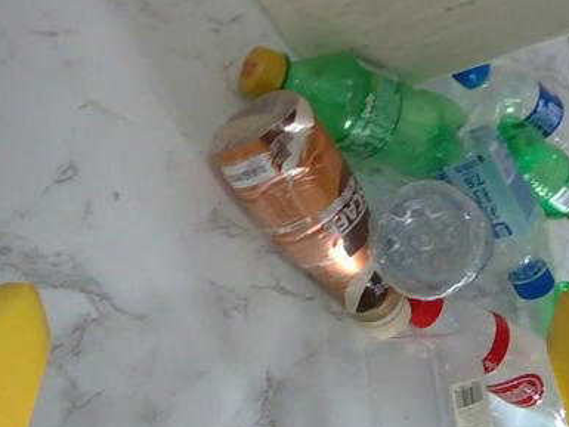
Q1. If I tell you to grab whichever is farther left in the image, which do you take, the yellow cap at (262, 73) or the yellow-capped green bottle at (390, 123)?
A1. the yellow cap

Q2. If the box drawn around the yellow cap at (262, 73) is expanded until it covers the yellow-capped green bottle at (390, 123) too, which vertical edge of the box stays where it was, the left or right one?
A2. left

